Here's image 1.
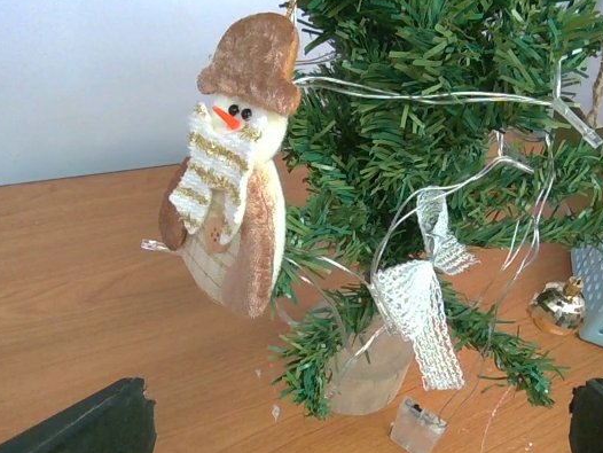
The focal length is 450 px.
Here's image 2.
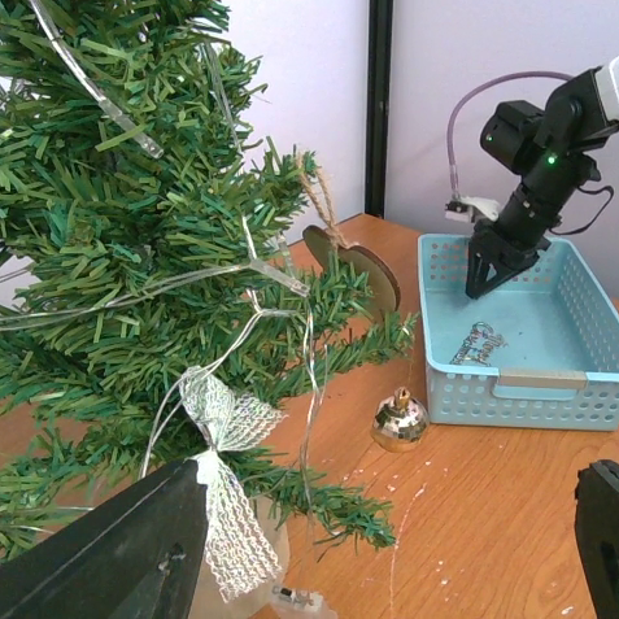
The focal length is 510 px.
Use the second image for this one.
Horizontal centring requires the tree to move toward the right.
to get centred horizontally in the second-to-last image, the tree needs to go left.
